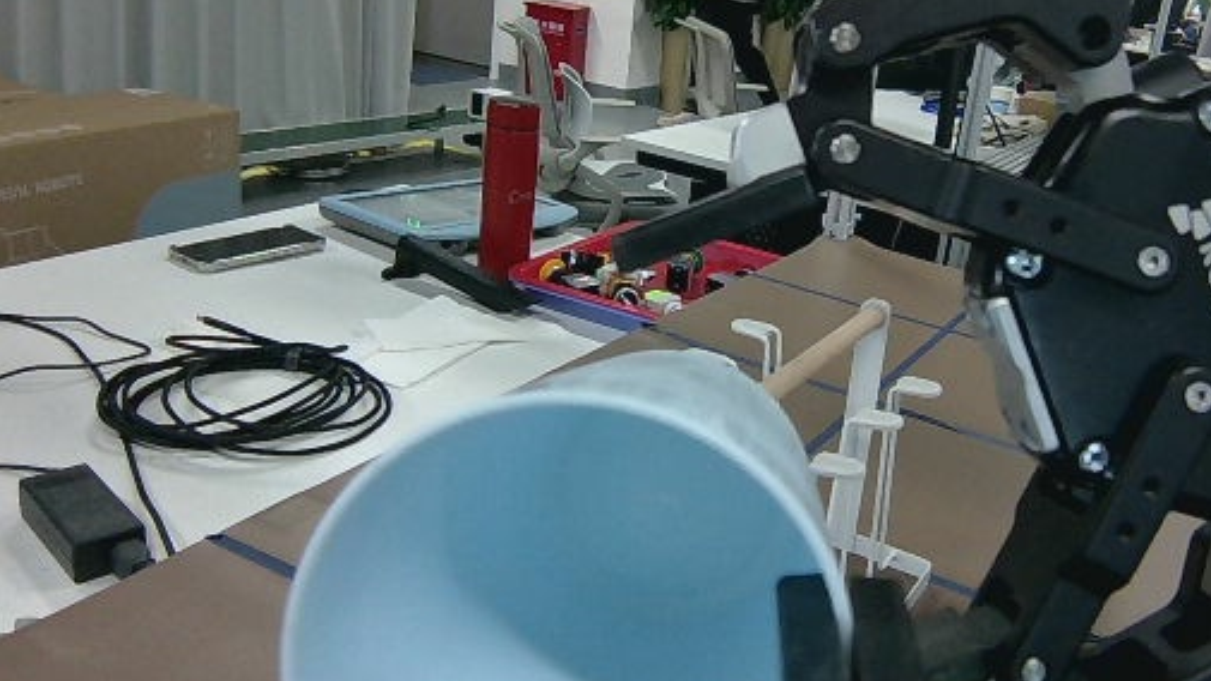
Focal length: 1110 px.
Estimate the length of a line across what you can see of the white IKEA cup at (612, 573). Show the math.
Actual size: about 7.6 cm
Endpoints: (284, 667), (821, 514)
Apparent size = sqrt((821 - 284)^2 + (667 - 514)^2) = 558 px
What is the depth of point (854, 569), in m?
0.726
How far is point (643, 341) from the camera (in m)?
1.045
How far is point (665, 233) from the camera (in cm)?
19.1
